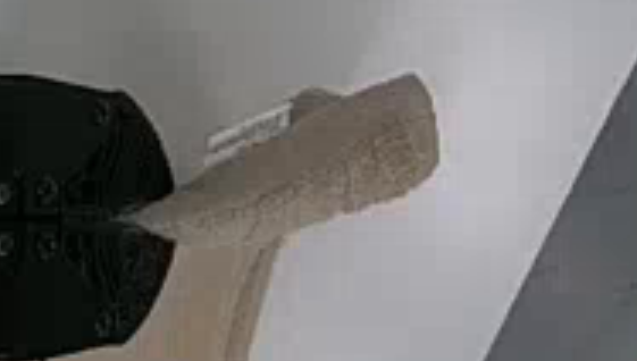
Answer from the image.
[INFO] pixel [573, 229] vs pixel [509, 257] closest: Pixel [509, 257].
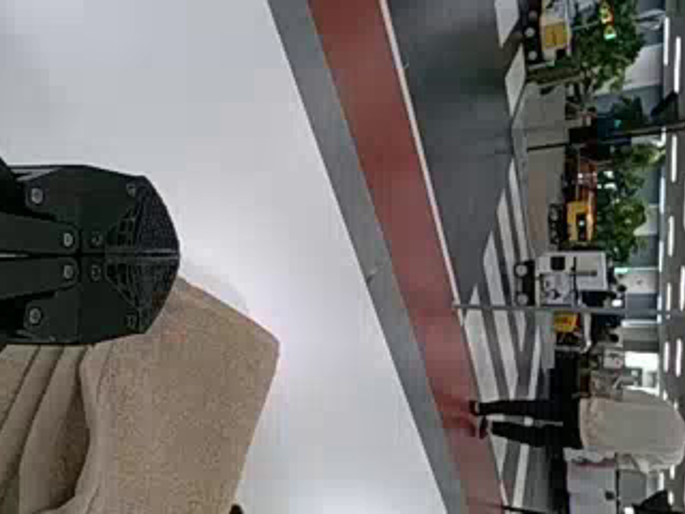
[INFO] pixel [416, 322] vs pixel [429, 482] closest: Pixel [429, 482].
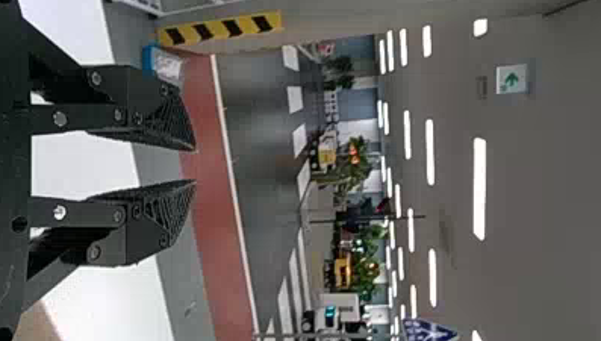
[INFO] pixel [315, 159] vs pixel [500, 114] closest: Pixel [500, 114].
